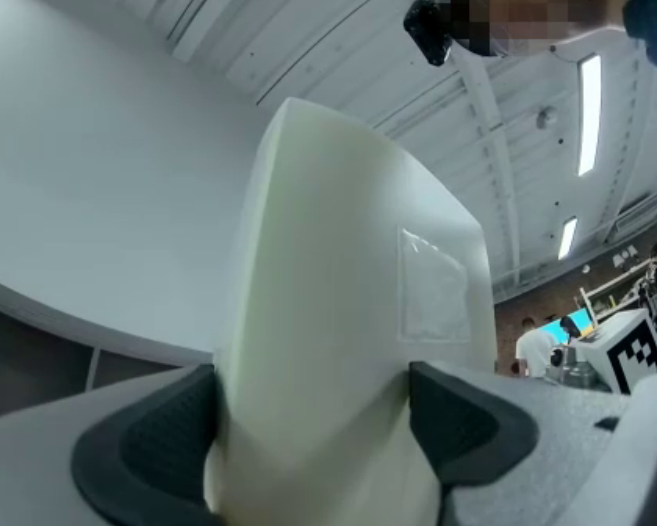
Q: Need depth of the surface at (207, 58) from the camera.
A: 1033 mm
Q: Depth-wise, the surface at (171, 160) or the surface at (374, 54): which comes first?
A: the surface at (171, 160)
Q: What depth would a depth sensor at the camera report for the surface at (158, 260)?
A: 602 mm
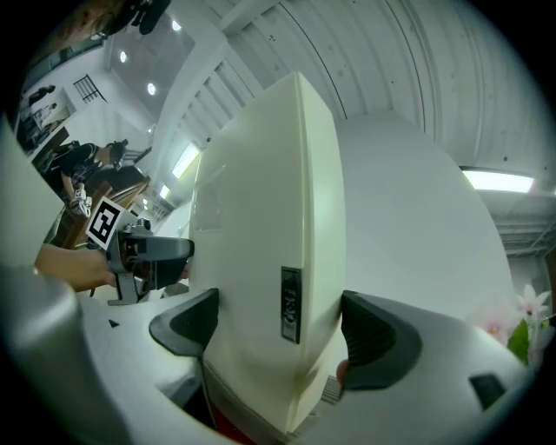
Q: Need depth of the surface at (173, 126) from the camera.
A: 1452 mm
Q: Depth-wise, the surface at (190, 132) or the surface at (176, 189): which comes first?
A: the surface at (190, 132)
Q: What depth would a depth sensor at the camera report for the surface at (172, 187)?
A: 3009 mm
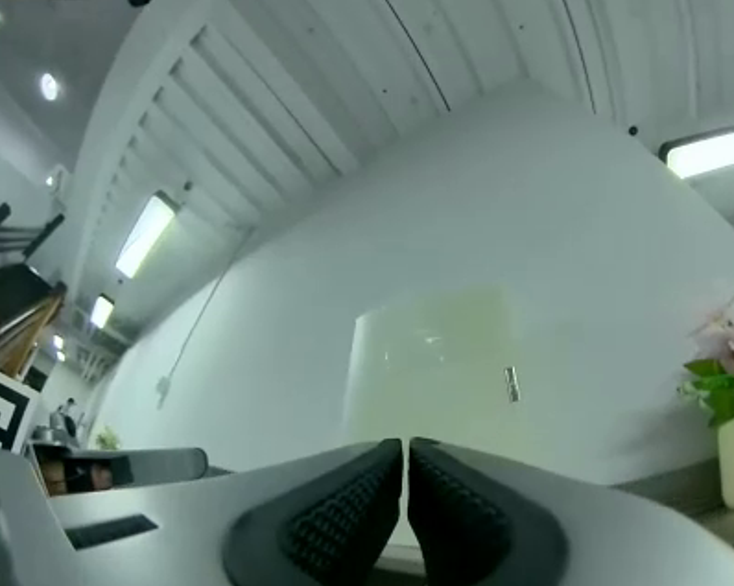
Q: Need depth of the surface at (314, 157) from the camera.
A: 1477 mm
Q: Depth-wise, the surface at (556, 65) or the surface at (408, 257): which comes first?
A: the surface at (408, 257)
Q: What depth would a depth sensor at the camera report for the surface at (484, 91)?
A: 1099 mm
